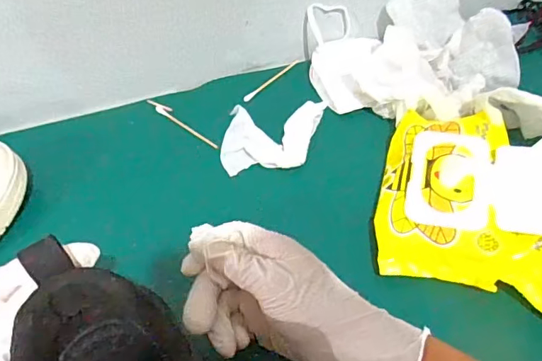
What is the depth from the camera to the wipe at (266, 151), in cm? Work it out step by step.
Opposite edges: (223, 167), (326, 104)
Real size across the line of sight: about 11.9 cm
Size in the image = sqrt((326 - 223)^2 + (167 - 104)^2) = 121 px
Focal length: about 480 px
Depth = focal length * real size / size in the image = 480 * 11.9 / 121 = 47.2 cm
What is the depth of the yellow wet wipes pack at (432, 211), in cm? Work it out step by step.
Opposite edges: (491, 108), (491, 291)
Real size across the line of sight: about 15.8 cm
Size in the image = 291 - 108 = 183 px
Depth = focal length * real size / size in the image = 480 * 15.8 / 183 = 41.4 cm
